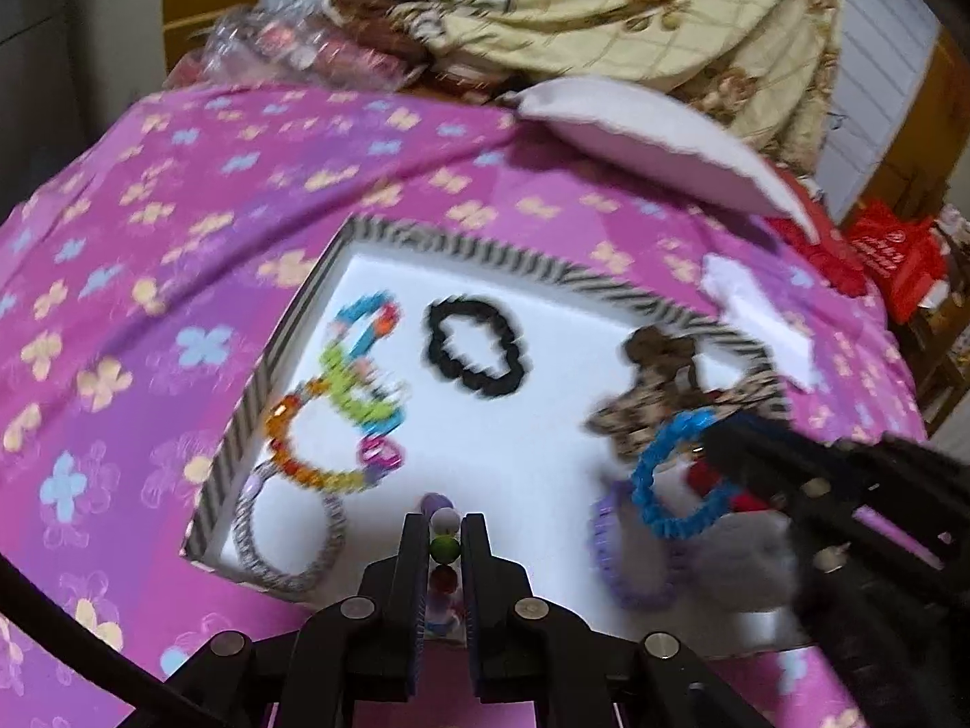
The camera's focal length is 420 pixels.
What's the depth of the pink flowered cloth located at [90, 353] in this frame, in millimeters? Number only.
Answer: 199
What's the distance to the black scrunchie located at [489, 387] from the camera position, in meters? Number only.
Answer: 0.235
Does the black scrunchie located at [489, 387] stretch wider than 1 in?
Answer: yes
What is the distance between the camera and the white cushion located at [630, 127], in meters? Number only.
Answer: 0.326
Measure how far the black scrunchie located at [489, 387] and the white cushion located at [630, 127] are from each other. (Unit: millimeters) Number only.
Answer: 339
